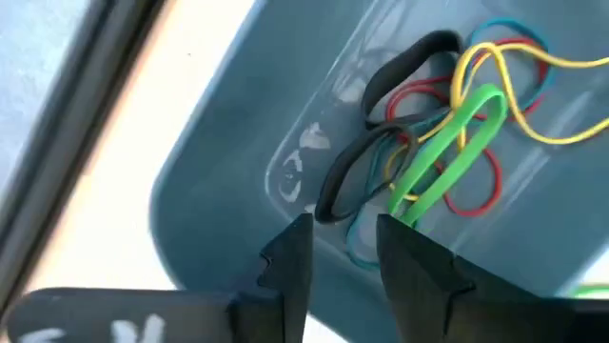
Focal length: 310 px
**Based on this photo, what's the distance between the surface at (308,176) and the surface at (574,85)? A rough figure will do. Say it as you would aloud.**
One hundred thirty-five millimetres.

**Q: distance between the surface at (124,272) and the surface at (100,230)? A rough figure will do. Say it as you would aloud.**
Twenty-nine millimetres.

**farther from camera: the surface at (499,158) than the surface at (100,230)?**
No.

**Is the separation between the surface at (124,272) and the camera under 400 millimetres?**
Yes.

